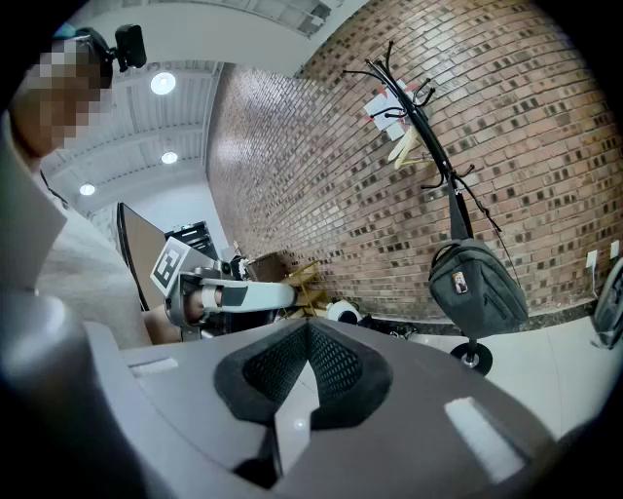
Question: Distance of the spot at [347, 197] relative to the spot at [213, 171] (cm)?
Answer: 513 centimeters

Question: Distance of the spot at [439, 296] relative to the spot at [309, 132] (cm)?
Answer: 146 centimeters

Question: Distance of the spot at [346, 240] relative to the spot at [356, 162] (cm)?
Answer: 62 centimeters

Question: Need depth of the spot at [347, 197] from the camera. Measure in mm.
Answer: 1081 millimeters

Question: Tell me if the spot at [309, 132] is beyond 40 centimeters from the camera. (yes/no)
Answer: yes

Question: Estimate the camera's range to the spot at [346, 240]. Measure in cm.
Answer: 123 centimeters

